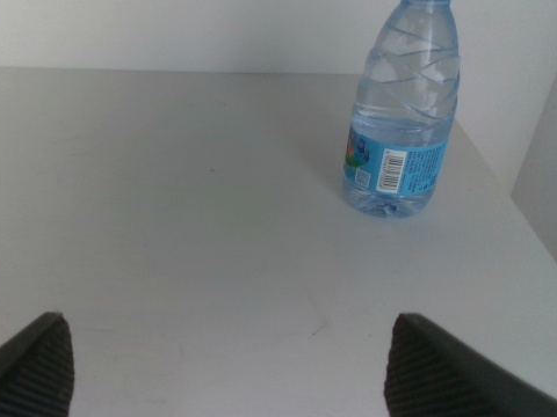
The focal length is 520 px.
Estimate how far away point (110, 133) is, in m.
0.51
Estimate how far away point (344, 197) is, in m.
0.42
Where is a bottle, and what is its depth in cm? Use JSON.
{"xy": [407, 86], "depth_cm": 32.7}
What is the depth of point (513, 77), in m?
0.60
